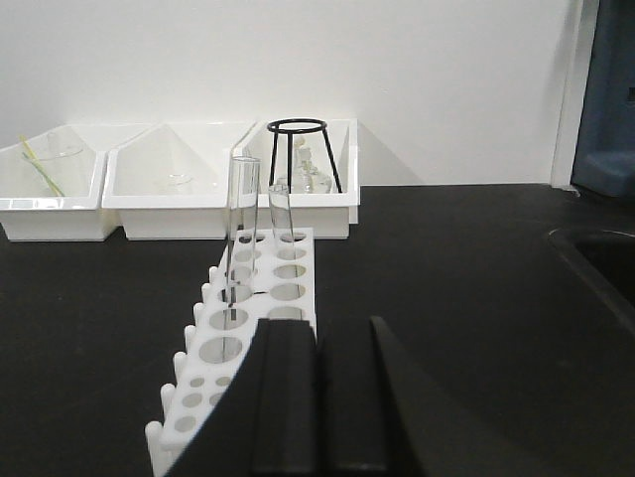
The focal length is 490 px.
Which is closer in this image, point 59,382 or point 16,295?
point 59,382

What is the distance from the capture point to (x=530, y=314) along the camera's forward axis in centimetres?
45.7

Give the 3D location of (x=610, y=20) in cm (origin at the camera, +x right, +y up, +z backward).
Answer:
(40.2, 27.7, -67.7)

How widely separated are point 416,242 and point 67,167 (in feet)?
1.571

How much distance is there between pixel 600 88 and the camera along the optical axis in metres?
0.714

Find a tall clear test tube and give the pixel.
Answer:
[240,224]

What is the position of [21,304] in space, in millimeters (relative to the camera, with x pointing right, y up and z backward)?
(-302, -84, -505)

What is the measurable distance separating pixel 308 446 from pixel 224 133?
0.751 metres

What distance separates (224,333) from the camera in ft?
0.898

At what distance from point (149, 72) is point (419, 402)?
78.8 cm

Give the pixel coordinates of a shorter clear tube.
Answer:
[280,211]

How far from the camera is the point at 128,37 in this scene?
0.750 meters

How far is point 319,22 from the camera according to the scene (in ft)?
2.385

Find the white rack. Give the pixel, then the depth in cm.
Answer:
(259, 298), 30.1 cm

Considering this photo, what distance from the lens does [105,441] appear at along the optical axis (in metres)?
0.333

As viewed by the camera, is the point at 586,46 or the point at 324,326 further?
the point at 586,46

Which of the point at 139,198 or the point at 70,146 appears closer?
the point at 139,198

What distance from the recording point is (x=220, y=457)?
0.069 m

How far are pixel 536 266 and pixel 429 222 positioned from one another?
0.532ft

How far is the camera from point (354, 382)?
0.296 ft
